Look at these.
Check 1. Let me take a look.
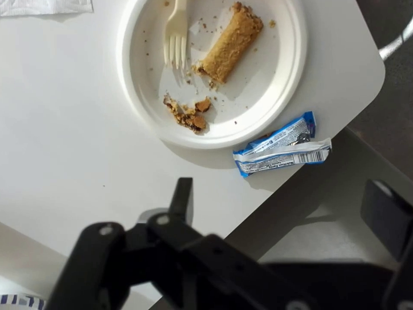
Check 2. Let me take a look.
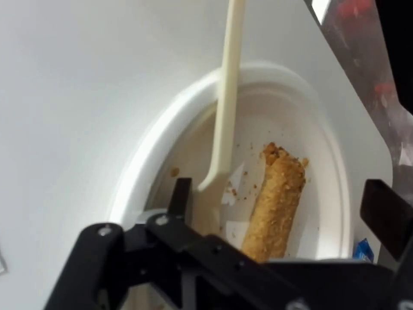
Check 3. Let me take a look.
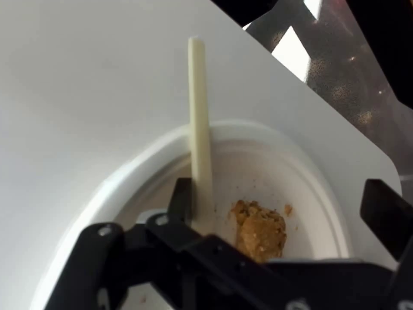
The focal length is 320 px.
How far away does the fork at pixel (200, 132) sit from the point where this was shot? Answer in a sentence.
The depth is 16.7 cm.
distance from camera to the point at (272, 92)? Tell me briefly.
22.9 cm, roughly.
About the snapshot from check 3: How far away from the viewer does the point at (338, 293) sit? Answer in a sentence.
It's 8.2 cm away.
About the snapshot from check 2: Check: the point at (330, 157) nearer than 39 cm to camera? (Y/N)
Y
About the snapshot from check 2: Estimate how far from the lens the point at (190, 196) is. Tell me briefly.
Around 14.4 cm.
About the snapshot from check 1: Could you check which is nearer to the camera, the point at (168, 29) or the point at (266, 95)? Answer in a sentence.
The point at (168, 29) is nearer the lens.
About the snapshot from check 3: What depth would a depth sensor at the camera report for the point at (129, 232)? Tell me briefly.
11.6 cm.
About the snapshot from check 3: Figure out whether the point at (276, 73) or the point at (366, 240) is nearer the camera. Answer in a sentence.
The point at (276, 73) is closest.
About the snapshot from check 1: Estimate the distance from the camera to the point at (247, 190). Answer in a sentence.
It's 48.3 cm away.
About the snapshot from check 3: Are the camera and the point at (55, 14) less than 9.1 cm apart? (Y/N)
N
